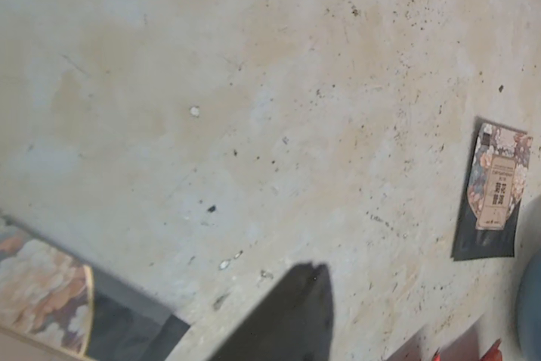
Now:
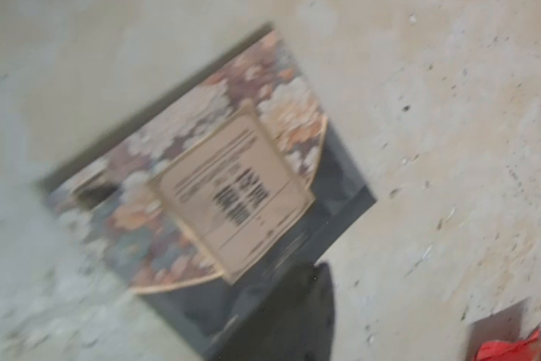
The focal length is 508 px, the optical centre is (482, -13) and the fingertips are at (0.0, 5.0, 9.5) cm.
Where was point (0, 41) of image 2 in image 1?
out of view
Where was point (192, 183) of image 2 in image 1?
out of view
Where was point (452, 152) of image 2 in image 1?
[289, 228]
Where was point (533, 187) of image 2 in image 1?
[405, 220]
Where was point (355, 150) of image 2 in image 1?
[148, 283]
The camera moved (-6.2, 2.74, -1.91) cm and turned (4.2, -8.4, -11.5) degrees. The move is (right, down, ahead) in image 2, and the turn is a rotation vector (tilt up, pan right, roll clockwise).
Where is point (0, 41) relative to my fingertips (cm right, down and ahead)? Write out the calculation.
In image 1: out of view, so can't triangulate
Depth by eye ≈ 13.7 cm
Right of the camera ≈ -13.0 cm
Down from the camera ≈ 1.3 cm
Offset = (right, down, depth) - fingertips = (-13.0, 1.3, 13.7) - (0.0, 5.0, 9.5) = (-13.0, -3.7, 4.2) cm
Between the fingers? no
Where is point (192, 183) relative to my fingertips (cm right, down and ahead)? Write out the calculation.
In image 1: out of view, so can't triangulate
Depth by eye ≈ 17.6 cm
Right of the camera ≈ -10.1 cm
Down from the camera ≈ 6.3 cm
Offset = (right, down, depth) - fingertips = (-10.1, 6.3, 17.6) - (0.0, 5.0, 9.5) = (-10.1, 1.3, 8.1) cm
Between the fingers? no
